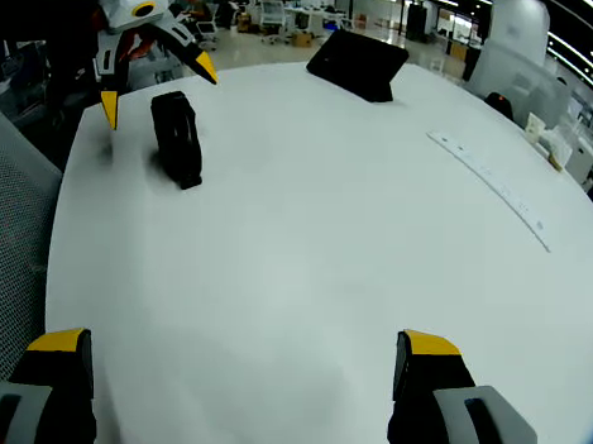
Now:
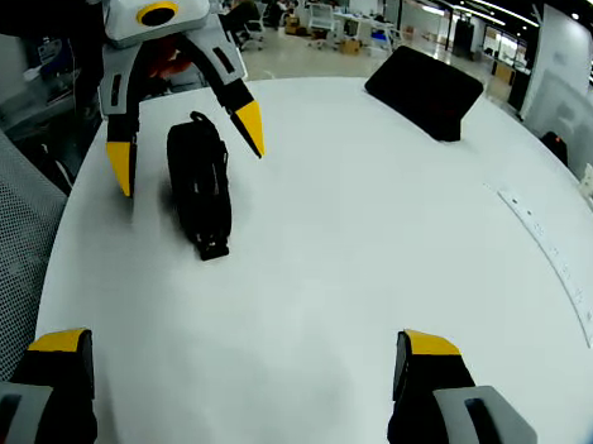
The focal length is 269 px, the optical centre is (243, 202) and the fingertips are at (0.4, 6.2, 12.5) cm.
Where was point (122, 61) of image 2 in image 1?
[111, 42]
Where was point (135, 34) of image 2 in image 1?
[127, 23]
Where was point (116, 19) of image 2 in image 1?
[119, 13]
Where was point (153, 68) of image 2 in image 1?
[123, 55]
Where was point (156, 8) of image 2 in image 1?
[144, 5]
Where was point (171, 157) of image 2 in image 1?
[155, 114]
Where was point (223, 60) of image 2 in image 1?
[179, 33]
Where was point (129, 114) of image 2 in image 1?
[116, 75]
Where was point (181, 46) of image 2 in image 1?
[147, 32]
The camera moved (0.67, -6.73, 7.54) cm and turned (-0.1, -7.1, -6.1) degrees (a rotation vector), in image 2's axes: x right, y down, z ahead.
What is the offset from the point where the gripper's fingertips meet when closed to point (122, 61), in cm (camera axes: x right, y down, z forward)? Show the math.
Same point in image 1: (111, 42)
Lens distortion: too large to triangulate
Depth by eye ≈ 18.6 cm
Right of the camera ≈ -10.2 cm
Down from the camera ≈ -11.8 cm
From the fingertips = (right, down, depth) - fingertips = (-10.2, -11.8, 18.6) - (0.4, 6.2, 12.5) = (-10.6, -18.0, 6.1) cm
Would closing now pinch that exact spot? no
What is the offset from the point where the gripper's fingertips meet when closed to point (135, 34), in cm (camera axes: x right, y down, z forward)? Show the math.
Same point in image 1: (127, 23)
Lens distortion: too large to triangulate
Depth by eye ≈ 16.1 cm
Right of the camera ≈ -8.1 cm
Down from the camera ≈ -12.6 cm
From the fingertips = (right, down, depth) - fingertips = (-8.1, -12.6, 16.1) - (0.4, 6.2, 12.5) = (-8.5, -18.8, 3.6) cm
Would closing now pinch that exact spot? no
